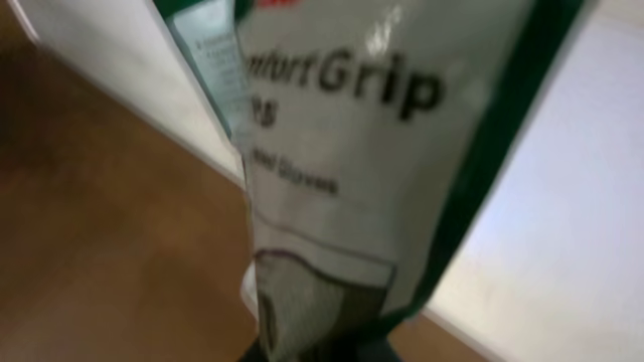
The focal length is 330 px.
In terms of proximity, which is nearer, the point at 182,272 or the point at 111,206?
the point at 182,272

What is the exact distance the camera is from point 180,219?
46.9 centimetres

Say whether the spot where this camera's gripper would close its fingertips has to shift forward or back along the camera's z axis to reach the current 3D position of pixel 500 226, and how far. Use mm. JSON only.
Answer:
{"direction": "forward", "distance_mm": 197}

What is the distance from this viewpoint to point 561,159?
0.224 m

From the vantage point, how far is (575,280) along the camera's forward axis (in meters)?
0.276

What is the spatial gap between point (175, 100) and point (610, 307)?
59.0 cm

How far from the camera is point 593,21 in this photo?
172 millimetres

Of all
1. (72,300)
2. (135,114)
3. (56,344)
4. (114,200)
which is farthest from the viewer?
(135,114)

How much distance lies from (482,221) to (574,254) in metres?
0.071

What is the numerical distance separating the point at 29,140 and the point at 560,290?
0.748 m

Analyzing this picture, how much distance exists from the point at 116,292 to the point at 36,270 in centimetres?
10.4

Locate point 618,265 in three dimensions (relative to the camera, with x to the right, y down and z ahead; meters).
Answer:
(0.226, 0.065, 0.245)

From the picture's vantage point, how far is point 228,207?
492mm

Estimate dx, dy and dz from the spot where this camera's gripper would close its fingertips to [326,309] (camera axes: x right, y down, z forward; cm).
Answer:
(0.2, -1.0, -3.2)

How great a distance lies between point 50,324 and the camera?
1.194 ft

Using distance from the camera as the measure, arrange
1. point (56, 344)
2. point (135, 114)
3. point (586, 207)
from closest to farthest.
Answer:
point (586, 207) → point (56, 344) → point (135, 114)

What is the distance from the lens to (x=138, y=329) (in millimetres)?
371

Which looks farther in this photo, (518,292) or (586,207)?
(518,292)

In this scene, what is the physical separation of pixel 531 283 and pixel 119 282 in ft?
1.513

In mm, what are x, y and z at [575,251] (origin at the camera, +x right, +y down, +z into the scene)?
(206, 58, 260)

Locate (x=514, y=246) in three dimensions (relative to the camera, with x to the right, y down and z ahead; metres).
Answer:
(0.178, 0.061, 0.296)

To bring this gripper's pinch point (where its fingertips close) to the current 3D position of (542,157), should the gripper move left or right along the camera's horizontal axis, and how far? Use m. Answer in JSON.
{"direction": "right", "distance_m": 0.160}

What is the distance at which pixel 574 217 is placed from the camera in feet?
0.800

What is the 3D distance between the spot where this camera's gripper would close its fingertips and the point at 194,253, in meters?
0.386

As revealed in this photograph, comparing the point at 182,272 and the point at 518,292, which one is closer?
the point at 518,292

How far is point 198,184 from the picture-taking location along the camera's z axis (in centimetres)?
51.3

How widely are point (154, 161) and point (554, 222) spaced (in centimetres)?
53.7
